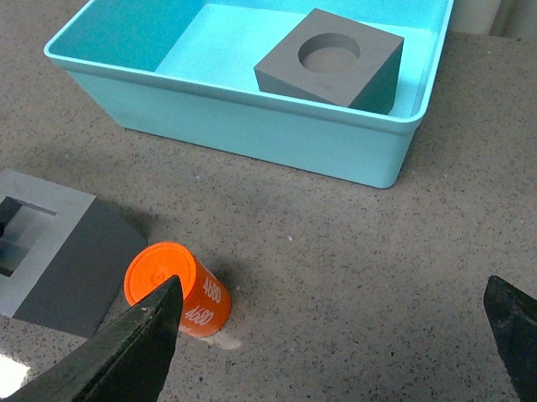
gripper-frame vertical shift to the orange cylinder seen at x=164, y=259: 0.073 m down.
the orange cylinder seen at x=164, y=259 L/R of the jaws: Left.
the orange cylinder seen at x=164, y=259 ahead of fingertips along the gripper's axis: 0.102 m.
